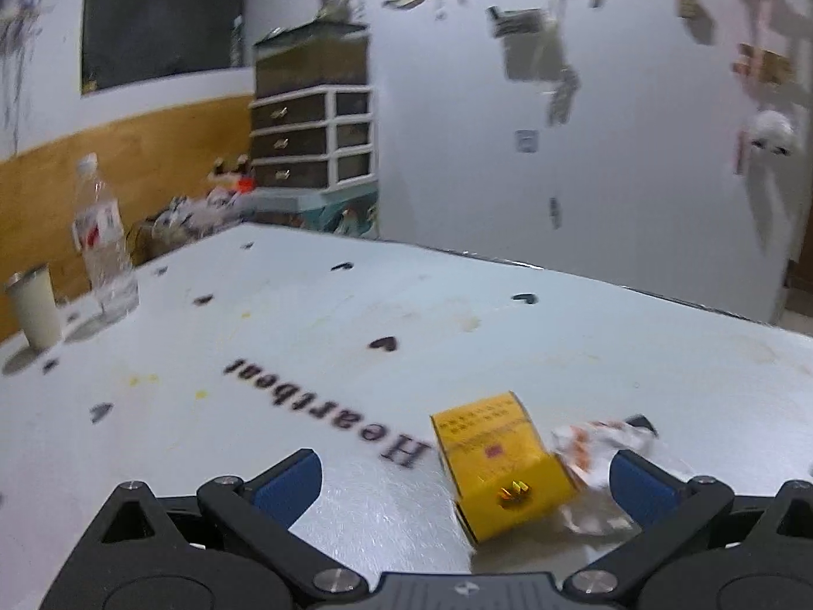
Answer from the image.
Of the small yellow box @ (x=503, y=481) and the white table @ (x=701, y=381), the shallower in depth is the small yellow box.
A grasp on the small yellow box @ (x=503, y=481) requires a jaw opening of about 5.1 centimeters.
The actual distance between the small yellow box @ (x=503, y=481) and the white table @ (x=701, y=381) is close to 24.1 centimeters.
